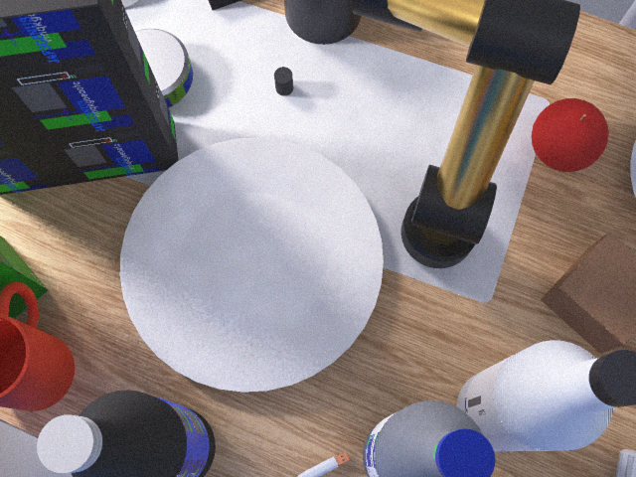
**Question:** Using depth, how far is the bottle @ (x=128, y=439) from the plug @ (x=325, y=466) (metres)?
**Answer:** 0.255

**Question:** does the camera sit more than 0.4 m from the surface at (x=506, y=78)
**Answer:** Yes.

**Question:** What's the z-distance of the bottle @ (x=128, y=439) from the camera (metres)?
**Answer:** 0.444

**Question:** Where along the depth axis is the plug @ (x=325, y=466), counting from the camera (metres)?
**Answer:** 0.650

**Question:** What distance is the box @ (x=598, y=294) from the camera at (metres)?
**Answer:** 0.649

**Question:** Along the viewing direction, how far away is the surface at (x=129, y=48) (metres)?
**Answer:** 0.565

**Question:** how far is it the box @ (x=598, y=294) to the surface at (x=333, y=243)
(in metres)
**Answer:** 0.255

